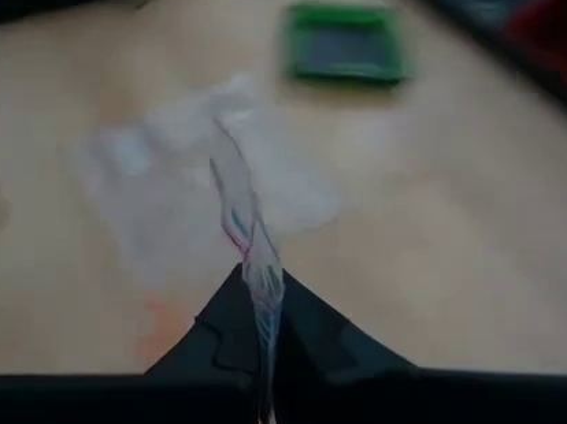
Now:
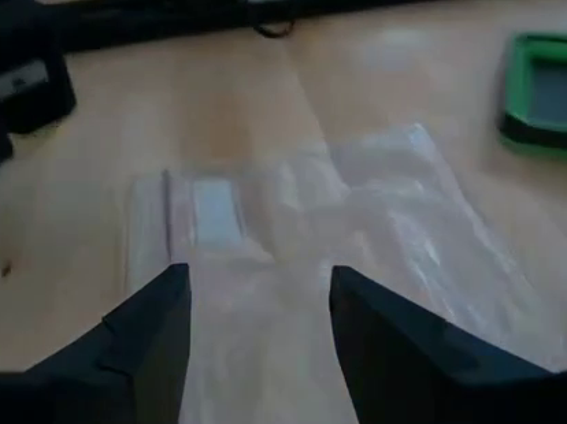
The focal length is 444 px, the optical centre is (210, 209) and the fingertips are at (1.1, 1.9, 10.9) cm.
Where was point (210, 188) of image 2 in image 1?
[123, 137]
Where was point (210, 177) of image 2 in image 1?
[118, 129]
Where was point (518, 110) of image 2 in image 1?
[303, 58]
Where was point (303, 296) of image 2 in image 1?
[198, 191]
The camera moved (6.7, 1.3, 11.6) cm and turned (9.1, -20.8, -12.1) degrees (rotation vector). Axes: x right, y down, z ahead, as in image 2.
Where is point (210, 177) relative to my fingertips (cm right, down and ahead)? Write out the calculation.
In image 1: (118, 129)
Lens distortion: small
Without the rotation = (118, 129) rotated by (-9.1, 20.8, 12.1) degrees = (291, 201)
Shift in x = 291 - 210 = 81 px
Pixels from centre = 291 - 210 = 81 px
Depth = (focal length × move right - pixels from centre × move ahead) / shift = (444 × 6.7 - 81 × 11.6) / 81 = (2974.8 - 939.6) / 81 = 2035.2 / 81 = 25.1 cm
Right of the camera = (x - centre x) × depth / focal length = (210 - 210) × 25.1 / 444 = 0.0 cm
Down from the camera = (y - centre y) × depth / focal length = (177 - 209) × 25.1 / 444 = -1.8 cm
From the fingertips = (right, down, depth) - fingertips = (0.0, -1.8, 25.1) - (1.1, 1.9, 10.9) = (-1.1, -3.7, 14.2) cm
Between the fingers? no
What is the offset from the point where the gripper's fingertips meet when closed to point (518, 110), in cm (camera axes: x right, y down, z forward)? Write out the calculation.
In image 1: (303, 58)
Lens distortion: small
Without the rotation = (303, 58) rotated by (-9.1, 20.8, 12.1) degrees = (513, 159)
Shift in y = 159 - 110 = 49 px
Pixels from centre = 159 - 209 = -50 px
Depth = (focal length × move down - pixels from centre × move ahead) / shift = (444 × 1.3 - (-50) × 11.6) / 49 = (577.2 - (-580)) / 49 = 1157.2 / 49 = 23.6 cm
Right of the camera ≈ 16.5 cm
Down from the camera ≈ -5.4 cm
From the fingertips = (right, down, depth) - fingertips = (16.5, -5.4, 23.6) - (1.1, 1.9, 10.9) = (15.4, -7.3, 12.7) cm
Between the fingers? no
